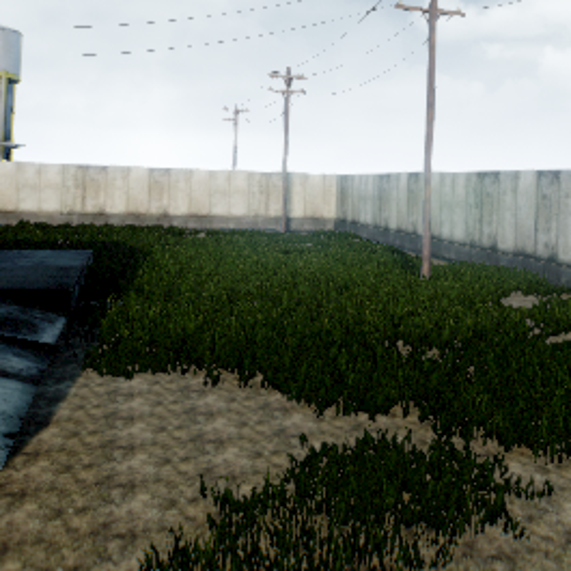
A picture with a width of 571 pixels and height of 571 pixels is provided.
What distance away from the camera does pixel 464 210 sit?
1069 inches

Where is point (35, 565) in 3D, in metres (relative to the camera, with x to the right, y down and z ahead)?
(-1.91, 2.10, 5.92)

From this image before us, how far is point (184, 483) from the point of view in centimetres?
740

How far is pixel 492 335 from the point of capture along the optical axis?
1291cm

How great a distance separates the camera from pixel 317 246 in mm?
31941

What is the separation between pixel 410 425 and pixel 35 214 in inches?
1416

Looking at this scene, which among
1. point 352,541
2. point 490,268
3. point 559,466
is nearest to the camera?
point 352,541

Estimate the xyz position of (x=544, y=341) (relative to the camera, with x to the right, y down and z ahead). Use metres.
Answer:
(4.84, 0.96, 12.86)

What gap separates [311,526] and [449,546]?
1151mm

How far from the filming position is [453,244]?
2813 cm

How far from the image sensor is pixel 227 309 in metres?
15.1

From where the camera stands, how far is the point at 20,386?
33.7ft

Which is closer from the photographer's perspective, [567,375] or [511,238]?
[567,375]

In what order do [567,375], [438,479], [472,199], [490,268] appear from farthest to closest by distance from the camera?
[472,199], [490,268], [567,375], [438,479]

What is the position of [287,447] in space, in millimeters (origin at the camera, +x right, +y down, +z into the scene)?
(59, 1785, 8388)

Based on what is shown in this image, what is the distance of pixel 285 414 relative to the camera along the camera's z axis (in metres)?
9.49

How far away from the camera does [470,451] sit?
26.0ft

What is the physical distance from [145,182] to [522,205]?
2529 cm

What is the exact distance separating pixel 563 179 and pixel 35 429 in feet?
56.9

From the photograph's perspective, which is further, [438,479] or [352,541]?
[438,479]

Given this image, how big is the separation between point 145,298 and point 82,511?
395 inches

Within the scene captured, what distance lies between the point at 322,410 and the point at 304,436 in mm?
1124
